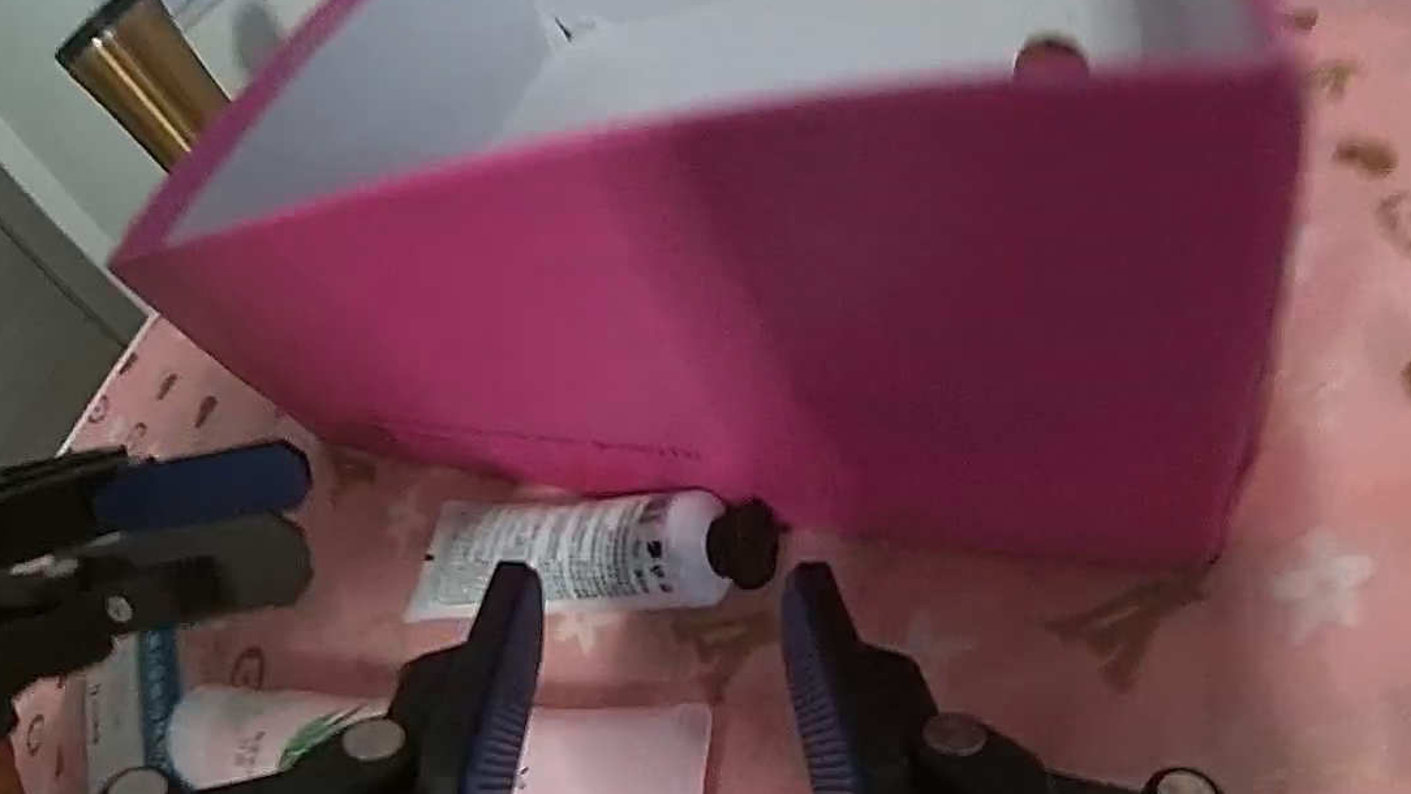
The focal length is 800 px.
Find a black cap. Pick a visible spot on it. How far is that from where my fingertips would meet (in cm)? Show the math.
Where the fingertips would meet: pixel (666, 606), depth ≈ 12.9 cm
Black cap: pixel (744, 535), depth ≈ 15.1 cm
Forward = object depth − fingertip depth = 15.1 − 12.9 = 2.2 cm
Right of the fingertips ≈ 1.5 cm
Down from the fingertips ≈ -0.8 cm
Distance = √(forward² + right² + down²) = √(2.2² + 1.5² + (-0.8)²) = 2.8 cm
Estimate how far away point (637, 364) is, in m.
0.12
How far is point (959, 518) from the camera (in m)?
0.13
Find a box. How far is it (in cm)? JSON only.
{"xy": [665, 164], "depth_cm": 8.3}
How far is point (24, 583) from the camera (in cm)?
10.5
